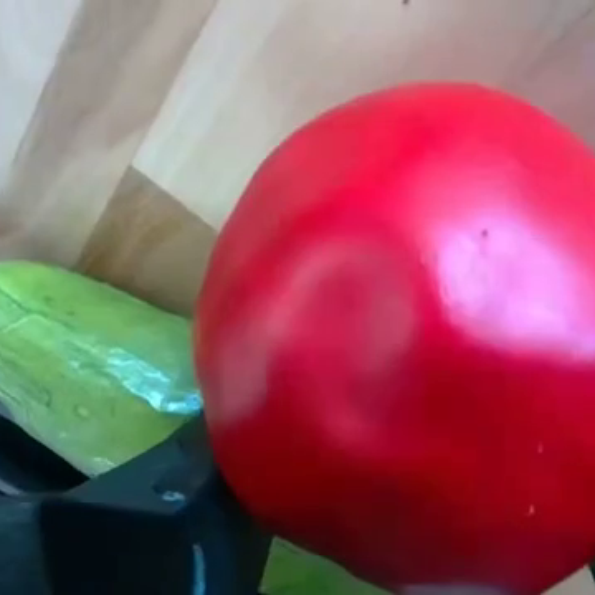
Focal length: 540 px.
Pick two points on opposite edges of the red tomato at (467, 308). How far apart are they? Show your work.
True size ≈ 6.1 cm
Opposite edges: (336, 560), (562, 128)
Apparent size = sqrt((562 - 336)^2 + (560 - 128)^2) = 488 px
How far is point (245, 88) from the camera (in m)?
0.108
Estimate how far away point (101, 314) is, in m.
0.116
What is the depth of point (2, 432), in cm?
16.7
